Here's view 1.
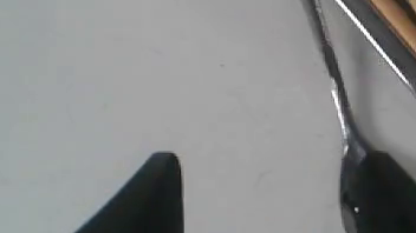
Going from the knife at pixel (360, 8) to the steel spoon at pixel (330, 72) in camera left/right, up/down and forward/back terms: 1.2 centimeters left, 2.5 centimeters down and 0.0 centimeters back.
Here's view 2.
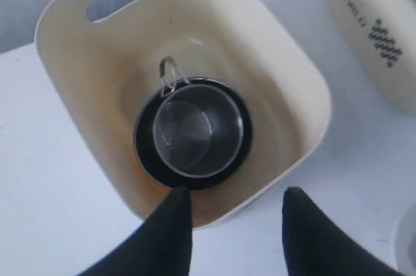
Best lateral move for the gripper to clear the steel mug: right.
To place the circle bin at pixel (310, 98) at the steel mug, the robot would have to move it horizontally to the left in the image.
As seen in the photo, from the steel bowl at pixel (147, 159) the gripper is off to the right.
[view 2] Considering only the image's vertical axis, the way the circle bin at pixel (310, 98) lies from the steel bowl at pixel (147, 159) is up.
